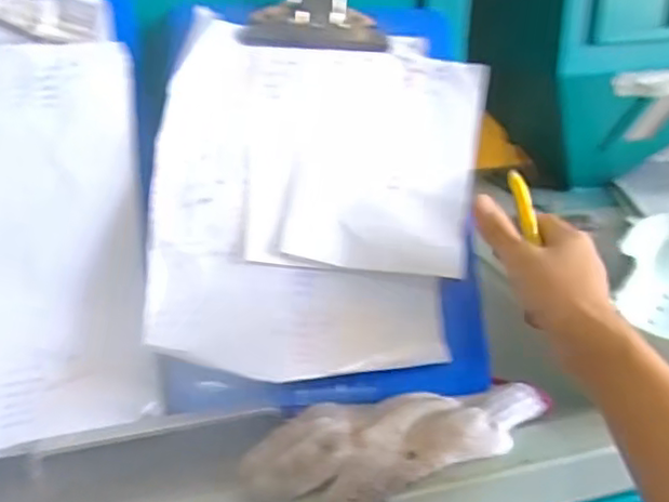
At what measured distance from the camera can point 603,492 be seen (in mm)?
443

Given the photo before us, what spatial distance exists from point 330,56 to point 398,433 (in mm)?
303

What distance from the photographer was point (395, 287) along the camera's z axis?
19.83 inches

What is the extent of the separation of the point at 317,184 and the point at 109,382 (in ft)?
0.676

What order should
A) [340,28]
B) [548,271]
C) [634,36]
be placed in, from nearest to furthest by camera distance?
[548,271] → [340,28] → [634,36]

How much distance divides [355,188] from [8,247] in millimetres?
254

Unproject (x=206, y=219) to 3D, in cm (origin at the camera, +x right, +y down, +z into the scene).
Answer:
(-9.2, -2.3, 49.8)

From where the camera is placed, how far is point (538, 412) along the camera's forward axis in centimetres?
47.4

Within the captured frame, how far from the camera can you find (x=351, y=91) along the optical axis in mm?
558

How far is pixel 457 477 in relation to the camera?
425mm

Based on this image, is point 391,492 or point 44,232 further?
point 44,232

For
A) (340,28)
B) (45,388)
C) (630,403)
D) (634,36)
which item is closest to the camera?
(630,403)

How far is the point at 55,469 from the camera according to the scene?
1.431 feet

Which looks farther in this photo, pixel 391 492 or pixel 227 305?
pixel 227 305

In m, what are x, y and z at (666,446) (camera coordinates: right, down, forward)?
(0.166, 0.098, 0.354)

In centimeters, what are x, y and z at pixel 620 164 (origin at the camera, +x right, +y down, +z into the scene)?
(35.3, -10.6, 87.8)

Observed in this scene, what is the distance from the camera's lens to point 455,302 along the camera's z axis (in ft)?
1.656

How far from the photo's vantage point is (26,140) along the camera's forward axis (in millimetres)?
489

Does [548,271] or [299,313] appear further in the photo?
[299,313]

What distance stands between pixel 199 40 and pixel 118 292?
0.678 ft

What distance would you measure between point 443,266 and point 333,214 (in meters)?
0.088

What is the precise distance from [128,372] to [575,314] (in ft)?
0.980

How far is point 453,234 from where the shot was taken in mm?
508
